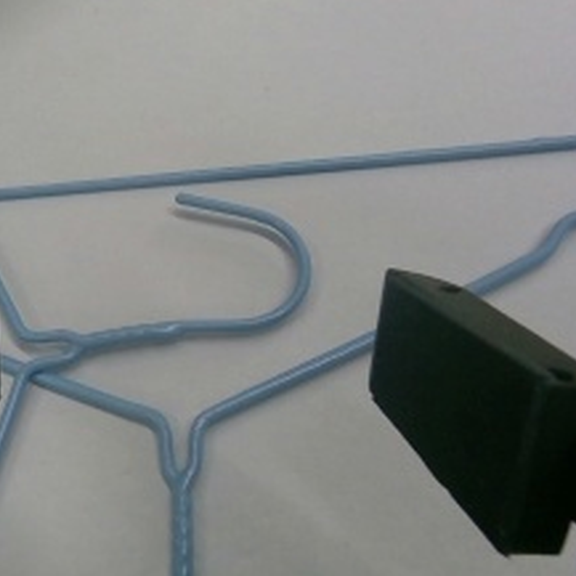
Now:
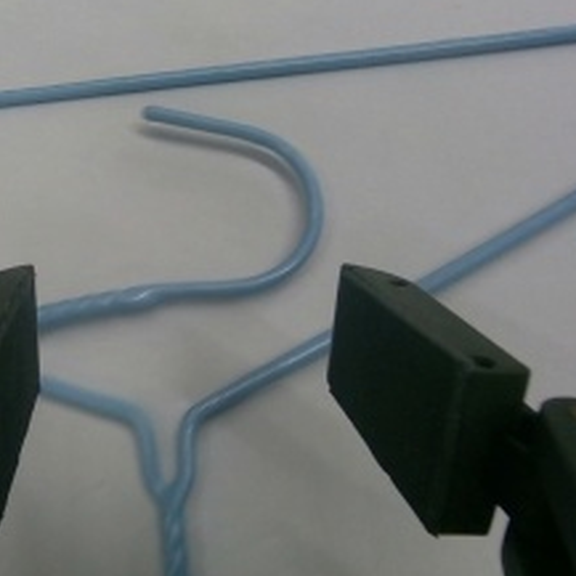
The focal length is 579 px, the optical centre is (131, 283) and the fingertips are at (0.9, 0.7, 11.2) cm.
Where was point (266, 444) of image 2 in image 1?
[261, 444]
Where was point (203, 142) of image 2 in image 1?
[220, 220]
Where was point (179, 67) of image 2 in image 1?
[204, 167]
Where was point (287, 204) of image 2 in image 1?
[284, 266]
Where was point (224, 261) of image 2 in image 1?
[233, 306]
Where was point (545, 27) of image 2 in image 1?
[493, 143]
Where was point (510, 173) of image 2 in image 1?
[464, 248]
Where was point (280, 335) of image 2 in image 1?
[274, 362]
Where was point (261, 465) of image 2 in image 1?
[256, 460]
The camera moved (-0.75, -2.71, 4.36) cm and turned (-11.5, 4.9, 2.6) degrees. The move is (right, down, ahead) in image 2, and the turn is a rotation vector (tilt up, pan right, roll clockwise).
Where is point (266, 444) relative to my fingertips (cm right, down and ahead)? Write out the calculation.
Match in image 1: (261, 444)
Lens distortion: small
Without the rotation = (261, 444) rotated by (11.5, -4.9, -2.6) degrees = (211, 318)
Shift in y = 318 - 444 = -126 px
Pixels from centre = 318 - 283 = 35 px
Depth = (focal length × move down - pixels from centre × move ahead) / shift = (579 × (-2.71) - 35 × 4.36) / (-126) = (-1569.09 - 152.6) / (-126) = -1721.69 / (-126) = 13.7 cm
Right of the camera = (x - centre x) × depth / focal length = (266 - 131) × 13.7 / 579 = 3.2 cm
Down from the camera = (y - centre y) × depth / focal length = (444 - 283) × 13.7 / 579 = 3.8 cm
From the fingertips = (right, down, depth) - fingertips = (3.2, 3.8, 13.7) - (0.9, 0.7, 11.2) = (2.3, 3.1, 2.5) cm
Between the fingers? no
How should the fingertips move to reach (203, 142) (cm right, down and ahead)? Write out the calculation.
Match in image 1: (220, 220)
Lens distortion: small
Without the rotation = (220, 220) rotated by (11.5, -4.9, -2.6) degrees = (167, 96)
Shift in y = 96 - 142 = -46 px
Pixels from centre = 96 - 283 = -187 px
Depth = (focal length × move down - pixels from centre × move ahead) / shift = (579 × (-2.71) - (-187) × 4.36) / (-46) = (-1569.09 - (-815.32)) / (-46) = -753.77 / (-46) = 16.4 cm
Right of the camera = (x - centre x) × depth / focal length = (203 - 131) × 16.4 / 579 = 2.0 cm
Down from the camera = (y - centre y) × depth / focal length = (142 - 283) × 16.4 / 579 = -4.0 cm
From the fingertips = (right, down, depth) - fingertips = (2.0, -4.0, 16.4) - (0.9, 0.7, 11.2) = (1.1, -4.7, 5.2) cm
Between the fingers? no
